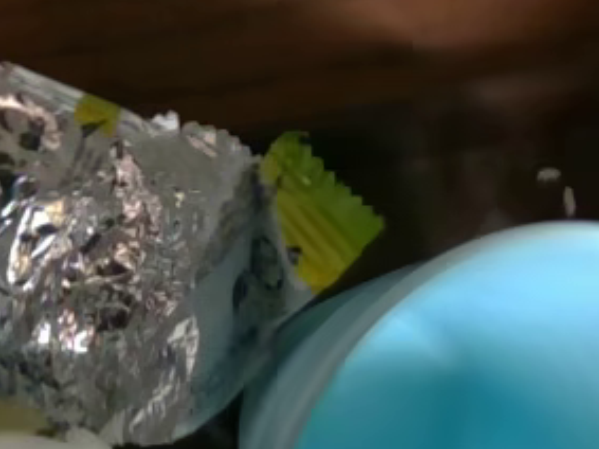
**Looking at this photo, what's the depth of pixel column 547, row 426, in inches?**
5.0 in

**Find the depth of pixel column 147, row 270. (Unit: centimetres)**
12.5 cm

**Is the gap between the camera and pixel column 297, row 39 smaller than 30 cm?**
yes

